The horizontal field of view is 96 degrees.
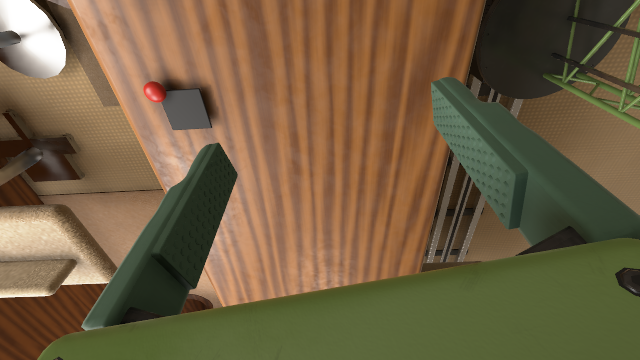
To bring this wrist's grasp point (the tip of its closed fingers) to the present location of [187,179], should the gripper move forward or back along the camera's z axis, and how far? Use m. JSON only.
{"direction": "back", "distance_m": 0.021}

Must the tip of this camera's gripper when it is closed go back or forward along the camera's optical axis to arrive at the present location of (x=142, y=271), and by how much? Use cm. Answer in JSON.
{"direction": "back", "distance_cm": 5.6}

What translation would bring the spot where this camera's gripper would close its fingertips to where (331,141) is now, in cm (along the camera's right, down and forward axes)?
(2.6, -7.2, 57.7)

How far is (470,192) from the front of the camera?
1818 mm

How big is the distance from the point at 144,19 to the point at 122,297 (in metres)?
0.654

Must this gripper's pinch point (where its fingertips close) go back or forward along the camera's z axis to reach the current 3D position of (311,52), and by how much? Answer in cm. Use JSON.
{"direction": "forward", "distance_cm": 45.1}

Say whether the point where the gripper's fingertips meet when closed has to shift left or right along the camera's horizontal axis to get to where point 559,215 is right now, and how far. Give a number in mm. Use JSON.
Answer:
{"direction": "right", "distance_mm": 51}

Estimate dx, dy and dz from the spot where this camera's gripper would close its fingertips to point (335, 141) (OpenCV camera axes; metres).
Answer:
(0.036, -0.072, 0.577)

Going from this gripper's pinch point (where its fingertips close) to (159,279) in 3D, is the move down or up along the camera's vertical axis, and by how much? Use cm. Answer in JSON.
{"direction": "down", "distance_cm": 5.5}

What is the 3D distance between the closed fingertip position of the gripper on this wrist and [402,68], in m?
0.543

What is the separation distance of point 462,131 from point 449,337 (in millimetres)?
81

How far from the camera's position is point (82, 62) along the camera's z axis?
1.341 meters

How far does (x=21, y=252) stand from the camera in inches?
52.57

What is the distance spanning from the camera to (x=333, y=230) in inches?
36.07

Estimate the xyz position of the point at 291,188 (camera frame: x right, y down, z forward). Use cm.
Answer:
(-8.0, 2.4, 81.3)

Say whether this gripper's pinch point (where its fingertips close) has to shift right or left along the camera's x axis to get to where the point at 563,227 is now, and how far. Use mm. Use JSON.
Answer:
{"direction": "right", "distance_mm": 52}

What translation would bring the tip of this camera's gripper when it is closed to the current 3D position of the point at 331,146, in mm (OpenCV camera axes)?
(27, -61, 586)

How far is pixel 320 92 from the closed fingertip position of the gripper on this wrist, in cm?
53.0

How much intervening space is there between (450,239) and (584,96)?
1299 mm

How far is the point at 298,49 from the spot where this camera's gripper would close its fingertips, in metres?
0.511
